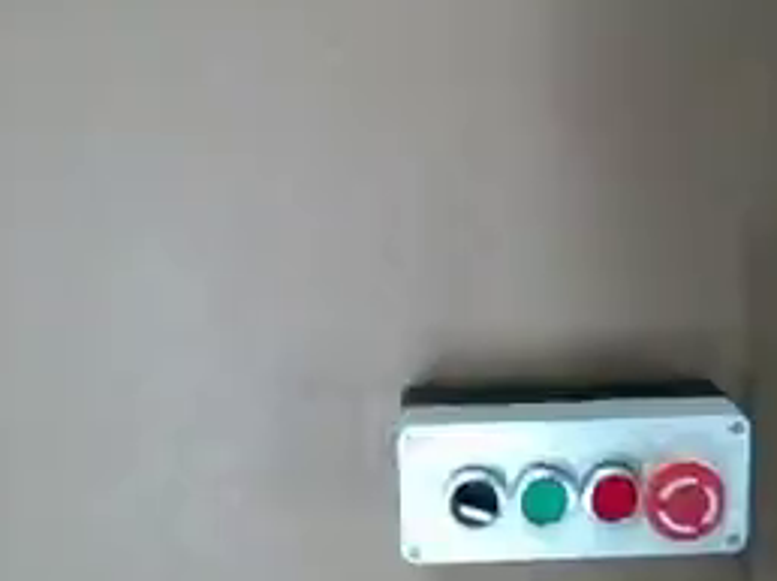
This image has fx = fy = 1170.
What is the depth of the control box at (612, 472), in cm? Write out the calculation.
Actual size ≈ 17.2 cm
Edges: (399, 472), (754, 472)
Apparent size = 754 - 399 = 355 px
Depth = focal length × actual size / apparent size = 1170 × 17.2 / 355 = 56.7 cm
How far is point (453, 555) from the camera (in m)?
0.57
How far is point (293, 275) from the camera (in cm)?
61.3
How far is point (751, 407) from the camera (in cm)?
63.1
